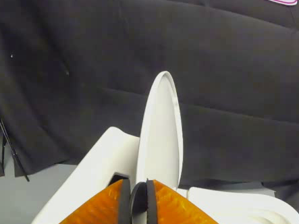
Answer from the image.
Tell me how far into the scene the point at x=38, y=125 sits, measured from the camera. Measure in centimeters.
approximately 111cm
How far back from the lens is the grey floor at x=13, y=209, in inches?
approximately 42in
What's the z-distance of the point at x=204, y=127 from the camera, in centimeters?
approximately 93cm
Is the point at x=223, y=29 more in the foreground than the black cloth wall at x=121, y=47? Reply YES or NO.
YES
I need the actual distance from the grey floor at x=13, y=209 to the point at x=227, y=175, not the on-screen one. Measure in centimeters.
approximately 133cm
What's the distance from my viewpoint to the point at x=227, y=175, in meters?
approximately 1.08m
